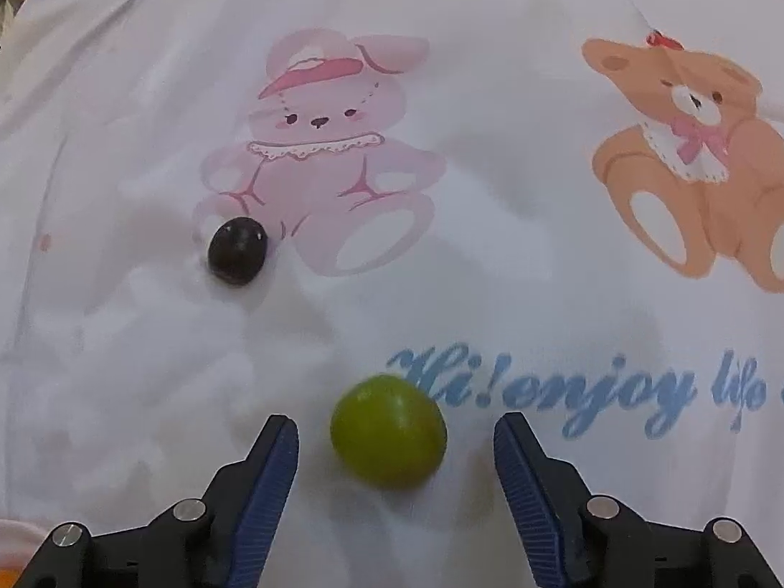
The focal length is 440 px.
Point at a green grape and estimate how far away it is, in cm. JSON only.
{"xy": [387, 442], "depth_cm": 11.1}
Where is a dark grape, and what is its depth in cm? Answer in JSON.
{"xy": [237, 249], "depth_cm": 15.9}
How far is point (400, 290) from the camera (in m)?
0.145
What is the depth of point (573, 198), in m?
0.144
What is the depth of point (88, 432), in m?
0.143
